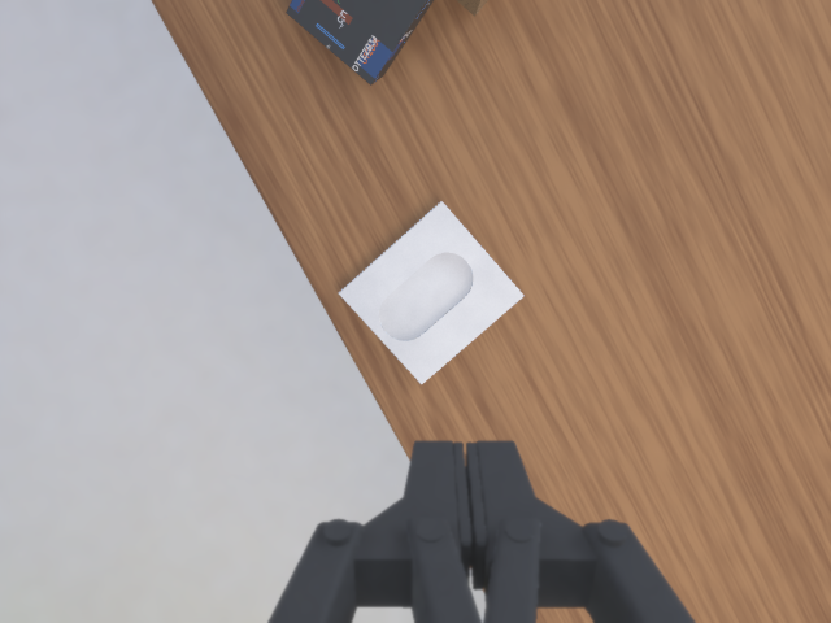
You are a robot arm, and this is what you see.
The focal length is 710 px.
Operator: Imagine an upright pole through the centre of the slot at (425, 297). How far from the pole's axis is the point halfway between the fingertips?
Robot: about 0.3 cm
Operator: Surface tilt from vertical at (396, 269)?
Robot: about 90°
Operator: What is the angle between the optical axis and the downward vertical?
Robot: about 8°
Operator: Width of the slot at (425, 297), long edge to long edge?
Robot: about 3.2 cm
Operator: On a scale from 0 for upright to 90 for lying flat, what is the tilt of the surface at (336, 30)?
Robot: about 57°
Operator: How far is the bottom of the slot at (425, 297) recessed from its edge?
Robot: about 0.4 cm
